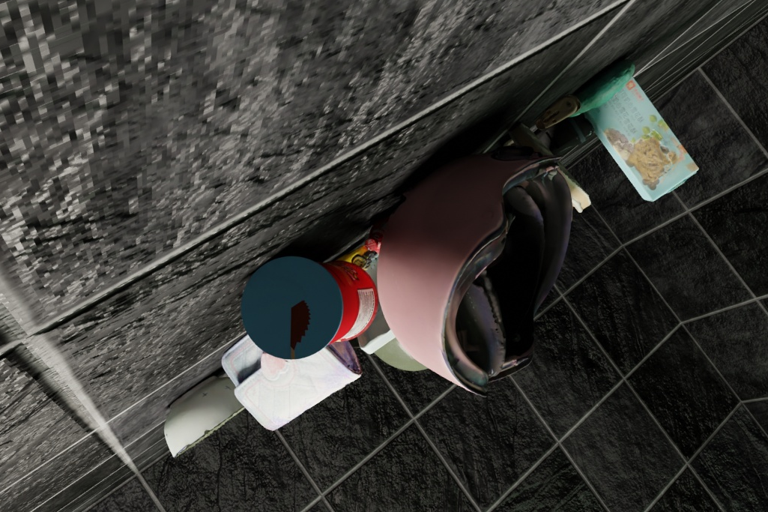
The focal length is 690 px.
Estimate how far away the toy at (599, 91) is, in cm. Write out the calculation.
Edges: (570, 116), (635, 68)
True size across the line of sight ≈ 10.2 cm
Size in the image = √((635 - 570)² + (116 - 68)²) = 81 px
Distance from the camera = focal length × true size / size in the image = 690 × 10.2 / 81 = 86.9 cm
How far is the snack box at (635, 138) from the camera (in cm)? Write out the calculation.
Edges: (609, 99), (675, 189)
True size across the line of sight ≈ 15.2 cm
Size in the image = √((675 - 609)² + (189 - 99)²) = 112 px
Distance from the camera = focal length × true size / size in the image = 690 × 15.2 / 112 = 93.6 cm
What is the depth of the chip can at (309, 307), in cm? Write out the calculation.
Edges: (241, 307), (377, 307)
True size across the line of sight ≈ 12.7 cm
Size in the image = 377 - 241 = 136 px
Distance from the camera = focal length × true size / size in the image = 690 × 12.7 / 136 = 64.4 cm
